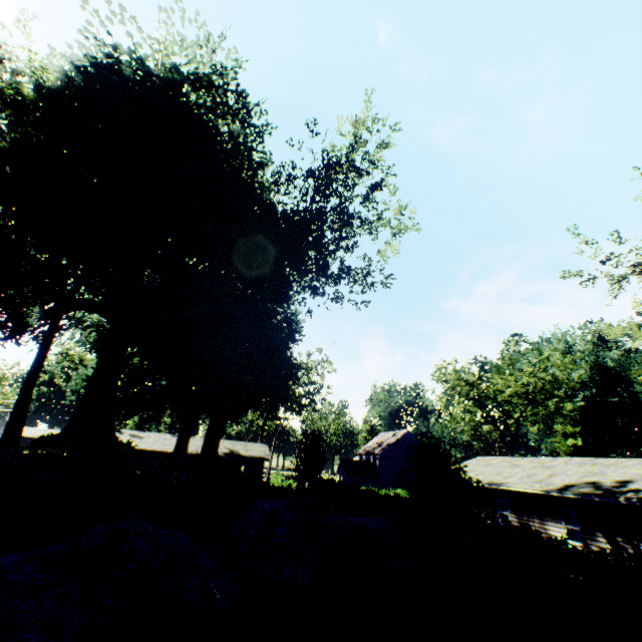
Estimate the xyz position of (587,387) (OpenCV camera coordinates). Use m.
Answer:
(47.50, 11.90, 57.25)

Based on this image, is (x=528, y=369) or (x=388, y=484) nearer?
(x=528, y=369)

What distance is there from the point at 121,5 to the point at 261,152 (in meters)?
9.51

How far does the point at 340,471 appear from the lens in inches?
2165

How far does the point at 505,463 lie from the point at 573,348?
50955 mm

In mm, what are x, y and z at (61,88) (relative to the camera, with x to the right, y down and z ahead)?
(-14818, -13271, 18344)

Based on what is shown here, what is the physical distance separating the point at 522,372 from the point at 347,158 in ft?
123

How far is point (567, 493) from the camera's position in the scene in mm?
17344

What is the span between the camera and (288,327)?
36.0 meters

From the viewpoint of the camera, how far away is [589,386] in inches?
2253

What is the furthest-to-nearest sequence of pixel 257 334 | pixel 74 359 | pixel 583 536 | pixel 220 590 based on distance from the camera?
1. pixel 74 359
2. pixel 257 334
3. pixel 583 536
4. pixel 220 590

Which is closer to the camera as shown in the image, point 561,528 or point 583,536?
point 583,536

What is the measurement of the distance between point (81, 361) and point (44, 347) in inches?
1545

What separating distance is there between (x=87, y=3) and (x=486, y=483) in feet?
117

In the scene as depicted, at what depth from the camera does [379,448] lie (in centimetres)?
5509

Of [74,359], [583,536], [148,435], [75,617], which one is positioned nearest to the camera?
[75,617]

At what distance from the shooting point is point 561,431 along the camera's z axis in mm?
60469

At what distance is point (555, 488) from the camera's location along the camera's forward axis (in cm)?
1853

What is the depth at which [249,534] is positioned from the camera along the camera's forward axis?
1064 cm

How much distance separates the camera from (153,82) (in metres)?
17.8

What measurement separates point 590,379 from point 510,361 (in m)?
31.5

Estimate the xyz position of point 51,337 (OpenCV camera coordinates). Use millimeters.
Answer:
(-16637, 1022, 19828)
